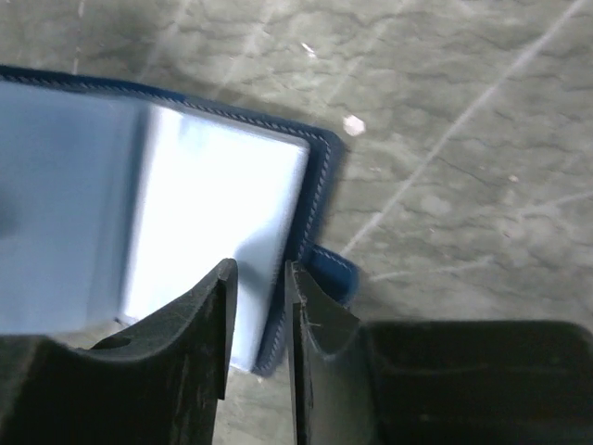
What is the Euclidean distance between the spot at pixel column 577, row 48 and the spot at pixel column 283, row 108? Reply in plain English. The real-world distance between the spot at pixel column 577, row 48 and the spot at pixel column 283, row 108 is approximately 9.2 cm.
Estimate how far from the lens the spot at pixel column 283, row 108 is. Reply in plain English. The spot at pixel column 283, row 108 appears at a camera distance of 14.6 cm.
Given the spot at pixel column 288, row 356 and the spot at pixel column 269, row 43, return the one farther from the camera. Reply in plain English. When the spot at pixel column 288, row 356 and the spot at pixel column 269, row 43 are compared by camera distance, the farther is the spot at pixel column 288, row 356.
Which one is less deep in the scene, the spot at pixel column 42, row 142 or the spot at pixel column 59, row 78? Reply in plain English. In this photo, of the spot at pixel column 42, row 142 and the spot at pixel column 59, row 78, the one closer to the camera is the spot at pixel column 42, row 142.
Report the depth value at the spot at pixel column 577, row 48. Reply in plain English. From the viewpoint of this photo, the spot at pixel column 577, row 48 is 12.3 cm away.
How far away does the spot at pixel column 488, row 213 sit from the point where this was shot? Reply in plain English. From the viewpoint of this photo, the spot at pixel column 488, row 213 is 14.0 cm away.
